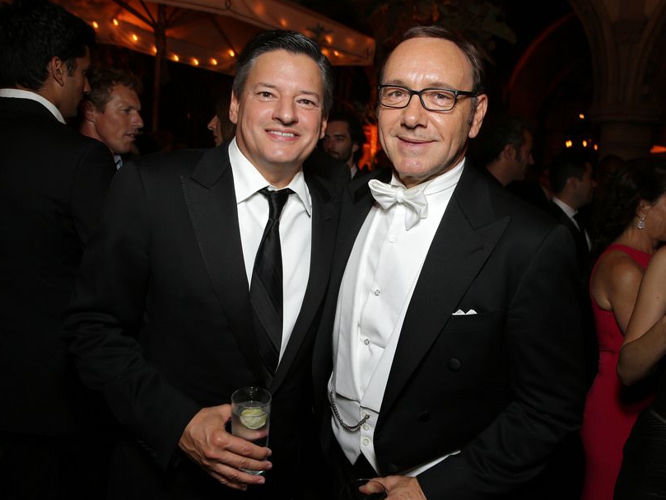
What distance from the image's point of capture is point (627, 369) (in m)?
2.33

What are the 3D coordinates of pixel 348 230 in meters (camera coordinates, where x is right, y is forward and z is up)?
(0.06, 1.99, 0.07)

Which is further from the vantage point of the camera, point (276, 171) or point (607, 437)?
point (607, 437)

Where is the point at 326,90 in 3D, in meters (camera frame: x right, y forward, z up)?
(-0.02, 2.02, 0.58)

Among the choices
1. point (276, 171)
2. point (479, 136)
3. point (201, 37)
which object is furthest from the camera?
point (201, 37)

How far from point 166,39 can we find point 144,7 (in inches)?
27.5

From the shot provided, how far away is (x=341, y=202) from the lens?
7.02 feet

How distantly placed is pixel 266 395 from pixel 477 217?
0.79 meters

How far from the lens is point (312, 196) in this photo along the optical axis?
2.02 metres

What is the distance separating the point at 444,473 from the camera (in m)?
1.55

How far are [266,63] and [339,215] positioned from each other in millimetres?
594

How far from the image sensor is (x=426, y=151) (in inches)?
67.4

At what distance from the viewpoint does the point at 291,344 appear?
1.80m

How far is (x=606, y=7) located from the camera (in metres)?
7.31

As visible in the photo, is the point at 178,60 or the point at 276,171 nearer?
the point at 276,171

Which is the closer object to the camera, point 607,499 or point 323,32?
point 607,499

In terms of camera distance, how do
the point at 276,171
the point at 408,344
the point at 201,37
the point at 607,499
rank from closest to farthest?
the point at 408,344
the point at 276,171
the point at 607,499
the point at 201,37

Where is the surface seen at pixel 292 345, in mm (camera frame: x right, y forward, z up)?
(-128, 1799, -306)

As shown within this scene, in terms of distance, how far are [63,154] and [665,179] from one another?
300 cm

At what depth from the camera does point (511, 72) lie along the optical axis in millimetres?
13987

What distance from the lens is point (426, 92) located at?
1702 millimetres

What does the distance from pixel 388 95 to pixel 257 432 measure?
3.57 feet

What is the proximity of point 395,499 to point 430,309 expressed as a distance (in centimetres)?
52
